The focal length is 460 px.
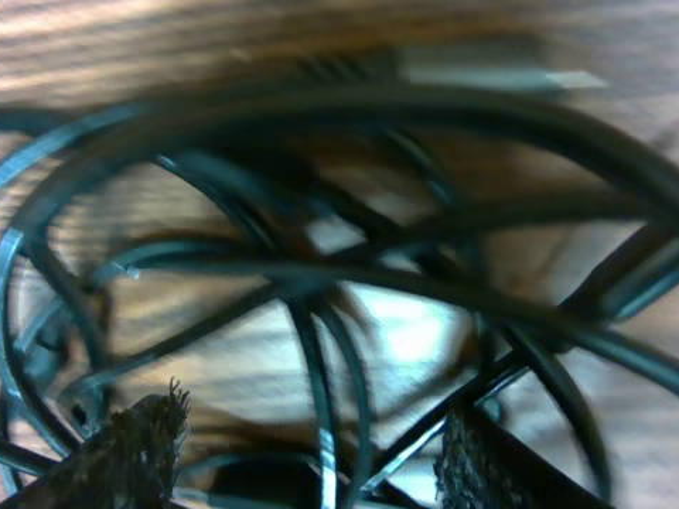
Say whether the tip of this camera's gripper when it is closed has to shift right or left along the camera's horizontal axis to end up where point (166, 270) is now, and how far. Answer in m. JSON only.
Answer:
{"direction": "left", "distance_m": 0.035}

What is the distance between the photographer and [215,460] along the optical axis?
0.428 ft

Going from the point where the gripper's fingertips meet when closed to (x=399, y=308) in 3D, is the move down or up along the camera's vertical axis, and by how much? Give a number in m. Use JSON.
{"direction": "up", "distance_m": 0.023}

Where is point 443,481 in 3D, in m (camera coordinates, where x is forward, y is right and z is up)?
(0.095, 0.021, -0.046)

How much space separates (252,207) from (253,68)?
25mm

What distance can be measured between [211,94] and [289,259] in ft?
0.112

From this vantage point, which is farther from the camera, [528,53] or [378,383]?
[378,383]

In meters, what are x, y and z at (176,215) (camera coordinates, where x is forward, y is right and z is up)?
(0.097, -0.035, 0.008)

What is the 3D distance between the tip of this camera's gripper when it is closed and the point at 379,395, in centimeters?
2.2

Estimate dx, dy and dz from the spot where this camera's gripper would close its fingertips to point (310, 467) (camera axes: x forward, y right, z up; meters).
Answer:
(0.028, -0.003, -0.023)

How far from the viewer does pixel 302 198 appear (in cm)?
8.8

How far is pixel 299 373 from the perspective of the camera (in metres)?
0.112

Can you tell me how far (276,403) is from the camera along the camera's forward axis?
0.118m

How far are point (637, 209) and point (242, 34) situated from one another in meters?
0.072

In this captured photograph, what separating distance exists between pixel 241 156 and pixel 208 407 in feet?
0.240

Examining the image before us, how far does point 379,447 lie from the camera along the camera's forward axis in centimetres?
11.9

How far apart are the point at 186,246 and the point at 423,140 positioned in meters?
0.054

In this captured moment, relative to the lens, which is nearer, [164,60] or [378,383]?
[164,60]

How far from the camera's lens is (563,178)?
82mm

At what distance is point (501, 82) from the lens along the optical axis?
76 mm

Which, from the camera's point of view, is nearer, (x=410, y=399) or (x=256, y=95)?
(x=256, y=95)

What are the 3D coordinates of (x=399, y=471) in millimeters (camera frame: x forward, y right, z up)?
(122, 16, -58)

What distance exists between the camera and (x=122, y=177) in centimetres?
9.4

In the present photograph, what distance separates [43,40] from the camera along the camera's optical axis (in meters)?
0.083

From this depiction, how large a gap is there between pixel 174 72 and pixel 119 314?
0.203 ft
